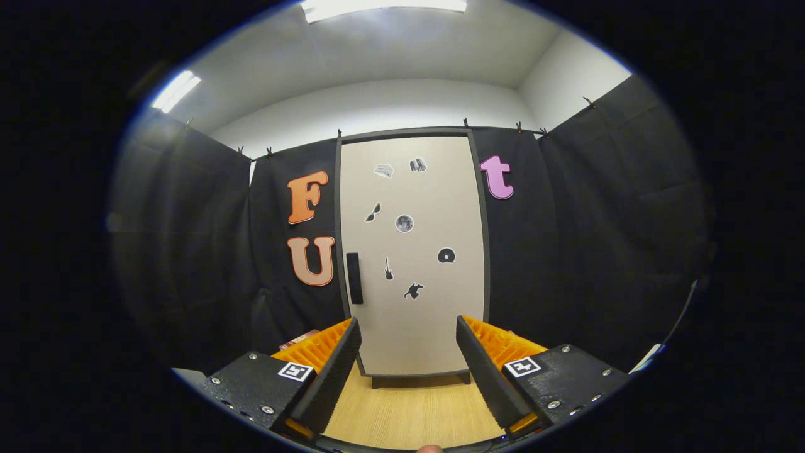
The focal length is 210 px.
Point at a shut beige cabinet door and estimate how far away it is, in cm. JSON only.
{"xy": [415, 251], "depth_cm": 48.8}
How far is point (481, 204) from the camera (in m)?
0.496
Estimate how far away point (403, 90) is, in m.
1.215
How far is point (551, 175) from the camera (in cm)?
90.2
